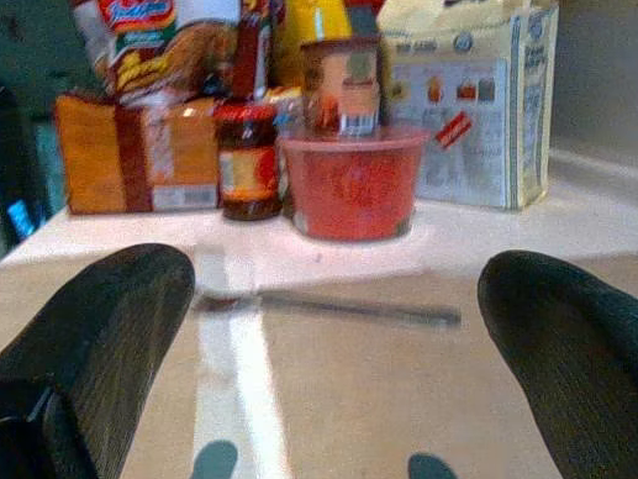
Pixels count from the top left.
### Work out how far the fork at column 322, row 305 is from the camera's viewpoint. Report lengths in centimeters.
Around 29.5 centimeters.

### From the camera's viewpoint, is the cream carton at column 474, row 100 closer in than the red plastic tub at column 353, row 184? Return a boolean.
false

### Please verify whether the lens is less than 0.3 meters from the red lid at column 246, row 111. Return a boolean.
false

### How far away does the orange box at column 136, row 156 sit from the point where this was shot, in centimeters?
It's 47.1 centimeters away.

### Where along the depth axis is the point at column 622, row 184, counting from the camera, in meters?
The camera is 0.454 meters from the point at column 622, row 184.

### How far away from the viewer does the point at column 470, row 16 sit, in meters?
Estimated at 0.430 meters.

